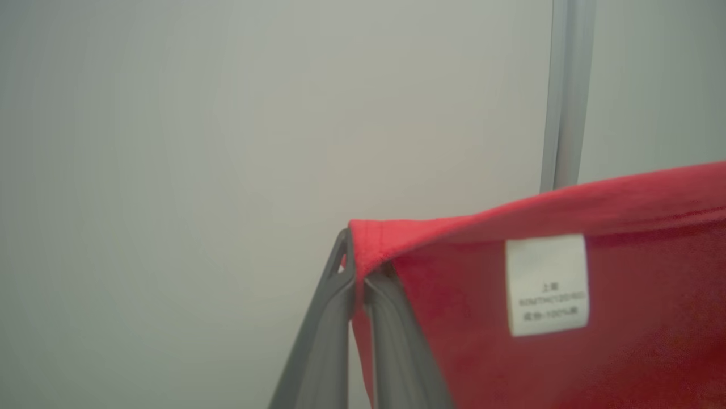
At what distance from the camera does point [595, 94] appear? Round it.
I'd estimate 0.42 m.
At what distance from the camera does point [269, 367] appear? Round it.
I'd estimate 0.46 m.
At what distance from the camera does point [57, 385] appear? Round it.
I'd estimate 0.40 m.
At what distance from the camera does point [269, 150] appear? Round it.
I'd estimate 0.38 m.
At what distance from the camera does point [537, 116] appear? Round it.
I'd estimate 0.42 m.
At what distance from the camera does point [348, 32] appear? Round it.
I'd estimate 0.34 m.
